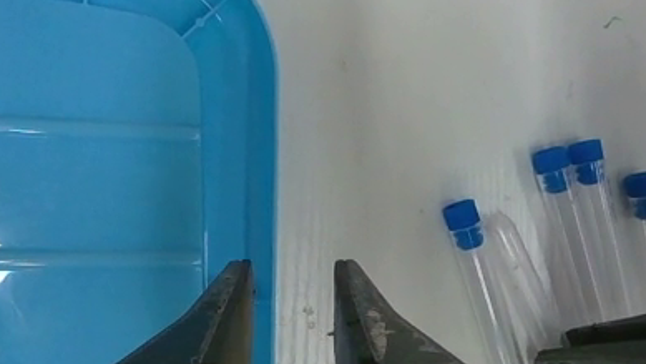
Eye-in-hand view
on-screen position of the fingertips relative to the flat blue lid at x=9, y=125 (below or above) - Below.
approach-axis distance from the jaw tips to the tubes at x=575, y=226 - 8 centimetres.
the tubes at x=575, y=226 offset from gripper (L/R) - Right: 12 centimetres.
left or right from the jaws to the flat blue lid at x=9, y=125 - Left.
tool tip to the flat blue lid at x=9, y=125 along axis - 6 centimetres.
